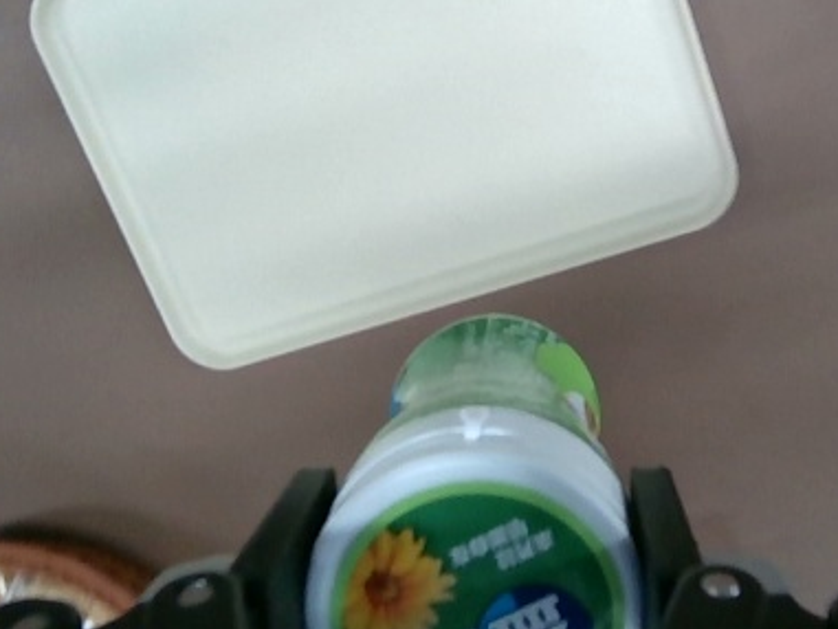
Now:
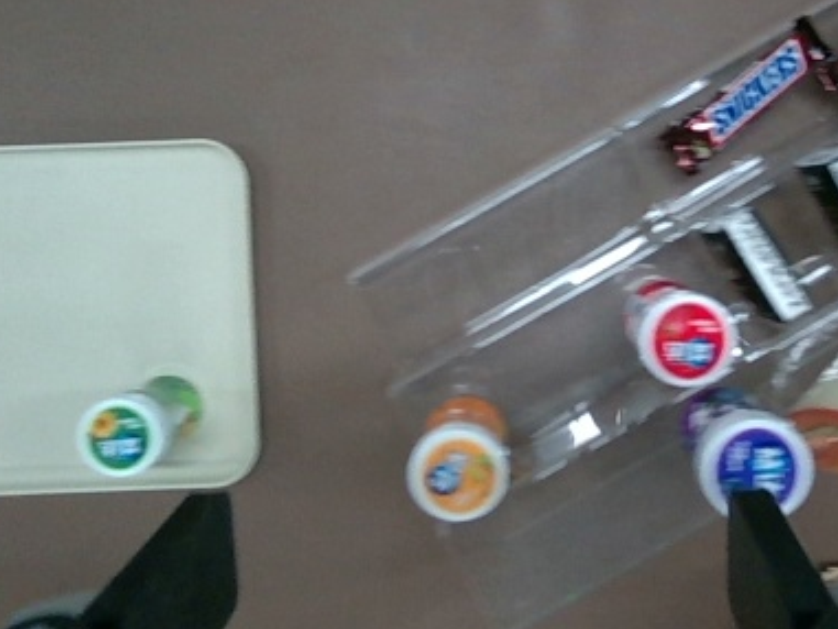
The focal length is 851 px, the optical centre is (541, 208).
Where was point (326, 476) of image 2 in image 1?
[828, 181]
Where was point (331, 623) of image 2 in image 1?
out of view
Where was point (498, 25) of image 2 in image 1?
out of view
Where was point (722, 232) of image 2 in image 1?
out of view
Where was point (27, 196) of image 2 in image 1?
out of view
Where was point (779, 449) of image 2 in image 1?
out of view
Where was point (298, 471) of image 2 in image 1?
[789, 186]
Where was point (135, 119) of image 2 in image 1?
out of view
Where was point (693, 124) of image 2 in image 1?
out of view
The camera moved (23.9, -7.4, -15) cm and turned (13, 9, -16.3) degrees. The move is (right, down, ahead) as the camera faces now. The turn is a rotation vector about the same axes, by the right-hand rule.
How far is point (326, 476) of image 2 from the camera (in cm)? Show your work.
Match in image 1: (828, 181)
Lens distortion: small
Without the rotation = (828, 181) rotated by (-13, -9, 16.3) degrees = (661, 434)
Parallax in x = 661 - 326 = 335 px
Pixels from centre = 661 - 541 = 120 px
Depth = (focal length * move right - pixels from centre * move ahead) / parallax = (851 * 23.9 - 120 * (-15)) / 335 = (20338.9 - (-1800)) / 335 = 22138.9 / 335 = 66.1 cm
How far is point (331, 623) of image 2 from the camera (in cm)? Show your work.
Match in image 1: out of view, so can't triangulate
Depth by eye ~ 65.7 cm
